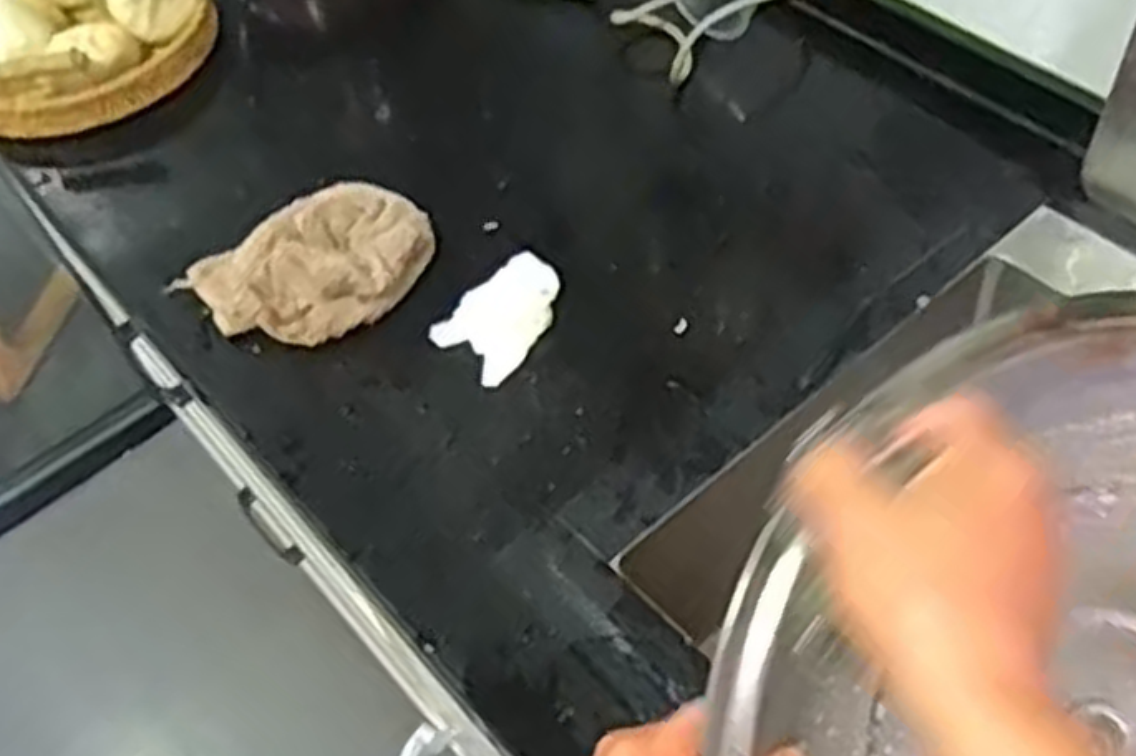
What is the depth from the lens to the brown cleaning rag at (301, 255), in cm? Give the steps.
Edge pixels: (221, 335), (420, 208)
True size across the view ≈ 16.2 cm
Apparent size = sqrt((420 - 221)^2 + (335 - 208)^2) = 236 px
Focal length ≈ 1140 px
Distance = focal length * true size / apparent size = 1140 * 16.2 / 236 = 78.3 cm
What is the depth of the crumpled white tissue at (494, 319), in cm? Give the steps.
Edge pixels: (441, 349), (537, 256)
True size across the view ≈ 8.8 cm
Apparent size = sqrt((537 - 441)^2 + (349 - 256)^2) = 134 px
Distance = focal length * true size / apparent size = 1140 * 8.8 / 134 = 74.9 cm
